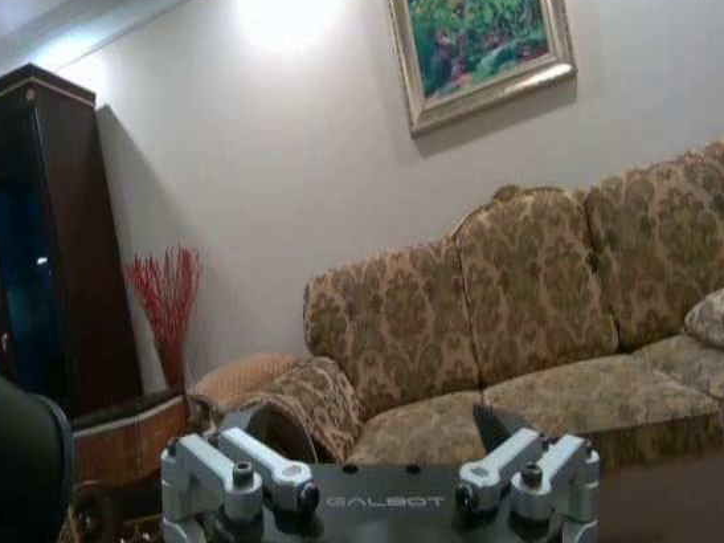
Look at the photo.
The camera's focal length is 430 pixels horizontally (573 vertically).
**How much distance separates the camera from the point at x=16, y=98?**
2.13 m.

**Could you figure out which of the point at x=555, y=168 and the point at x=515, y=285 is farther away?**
The point at x=555, y=168.

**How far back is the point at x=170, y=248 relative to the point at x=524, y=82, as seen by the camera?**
0.38 m.

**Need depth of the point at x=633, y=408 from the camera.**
1.16 m.

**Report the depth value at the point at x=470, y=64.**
2.15 m.

